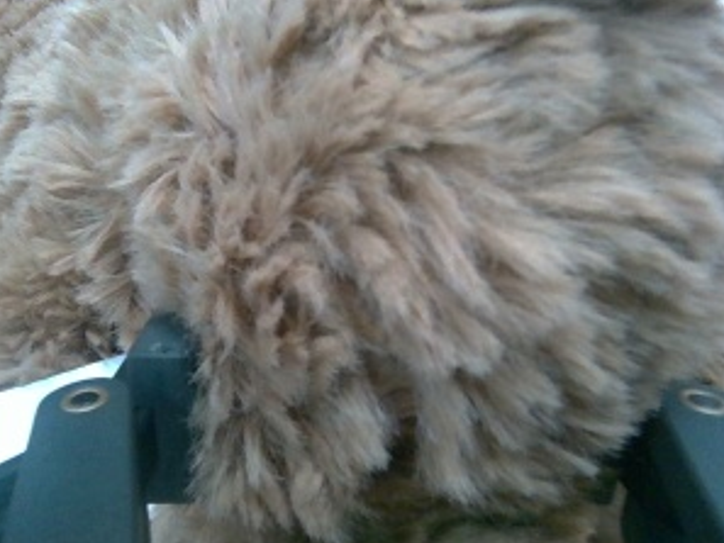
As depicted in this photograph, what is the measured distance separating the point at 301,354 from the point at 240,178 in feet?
0.087

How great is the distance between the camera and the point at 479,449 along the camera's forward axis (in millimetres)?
71

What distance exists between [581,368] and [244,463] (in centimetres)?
4.7

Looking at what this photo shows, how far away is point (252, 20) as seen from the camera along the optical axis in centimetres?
7.3

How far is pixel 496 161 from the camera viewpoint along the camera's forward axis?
7.3 cm

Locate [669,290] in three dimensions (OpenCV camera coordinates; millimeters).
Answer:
(39, 2, 71)

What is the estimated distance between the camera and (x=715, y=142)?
71 mm

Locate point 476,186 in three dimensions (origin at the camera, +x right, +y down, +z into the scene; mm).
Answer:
(15, -11, 72)

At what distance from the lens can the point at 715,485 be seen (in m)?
0.063

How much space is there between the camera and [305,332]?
72 mm

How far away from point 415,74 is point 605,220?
3.2cm

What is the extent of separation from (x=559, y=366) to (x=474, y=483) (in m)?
0.019

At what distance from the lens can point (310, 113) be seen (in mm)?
74

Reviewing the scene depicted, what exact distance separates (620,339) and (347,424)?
3.7 centimetres

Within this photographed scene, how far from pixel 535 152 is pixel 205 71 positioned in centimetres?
4.8

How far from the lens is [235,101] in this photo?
76 mm

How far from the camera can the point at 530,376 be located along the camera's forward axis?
2.75 inches

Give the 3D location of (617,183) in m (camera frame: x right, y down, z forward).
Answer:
(0.033, -0.011, 0.071)
